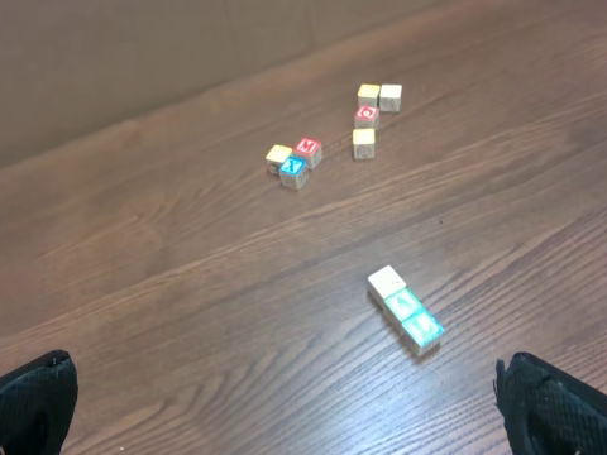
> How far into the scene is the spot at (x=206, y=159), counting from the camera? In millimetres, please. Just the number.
649
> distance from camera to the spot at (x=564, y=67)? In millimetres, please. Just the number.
667
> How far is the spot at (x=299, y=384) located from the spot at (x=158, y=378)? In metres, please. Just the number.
0.156
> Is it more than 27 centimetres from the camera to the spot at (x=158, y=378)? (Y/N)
Y
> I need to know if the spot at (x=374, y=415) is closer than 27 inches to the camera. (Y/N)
Y
